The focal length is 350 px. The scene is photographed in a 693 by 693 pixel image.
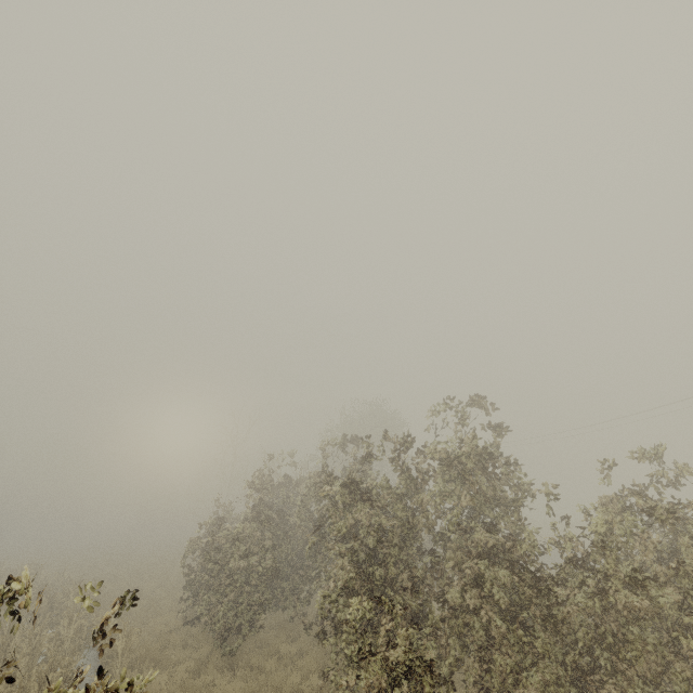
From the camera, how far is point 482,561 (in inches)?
297

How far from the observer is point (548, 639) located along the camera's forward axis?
251 inches

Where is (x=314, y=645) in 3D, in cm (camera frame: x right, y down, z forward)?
(-116, 1088, 1259)

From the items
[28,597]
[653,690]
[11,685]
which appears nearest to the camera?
[28,597]

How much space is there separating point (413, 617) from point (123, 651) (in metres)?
9.45

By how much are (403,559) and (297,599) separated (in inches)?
230

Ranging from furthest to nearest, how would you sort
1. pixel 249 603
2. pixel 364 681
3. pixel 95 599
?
1. pixel 95 599
2. pixel 249 603
3. pixel 364 681

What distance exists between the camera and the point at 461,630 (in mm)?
7613

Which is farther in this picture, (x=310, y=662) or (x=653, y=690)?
(x=310, y=662)

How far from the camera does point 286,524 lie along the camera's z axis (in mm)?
15914

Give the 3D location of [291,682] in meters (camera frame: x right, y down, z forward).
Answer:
(-1.51, 9.29, 9.58)

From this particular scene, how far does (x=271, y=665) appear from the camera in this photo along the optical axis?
10398 millimetres

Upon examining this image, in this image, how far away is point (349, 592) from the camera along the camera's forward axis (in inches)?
323

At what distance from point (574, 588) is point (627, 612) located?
128 cm

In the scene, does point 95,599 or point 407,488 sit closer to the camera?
point 407,488

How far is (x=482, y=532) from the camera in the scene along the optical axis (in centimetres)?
774

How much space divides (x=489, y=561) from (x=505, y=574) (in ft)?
3.44

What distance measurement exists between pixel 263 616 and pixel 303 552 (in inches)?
214

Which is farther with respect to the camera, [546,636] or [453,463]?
[453,463]
